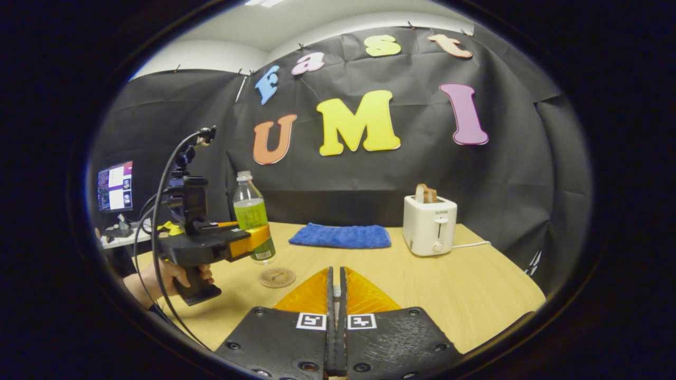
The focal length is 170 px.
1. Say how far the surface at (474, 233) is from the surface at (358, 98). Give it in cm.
77.4
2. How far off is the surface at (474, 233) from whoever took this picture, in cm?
45.4
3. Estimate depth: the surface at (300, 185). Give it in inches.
29.6
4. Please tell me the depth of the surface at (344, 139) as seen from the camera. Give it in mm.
662
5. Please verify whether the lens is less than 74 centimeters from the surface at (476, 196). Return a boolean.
True
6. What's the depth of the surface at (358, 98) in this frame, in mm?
614
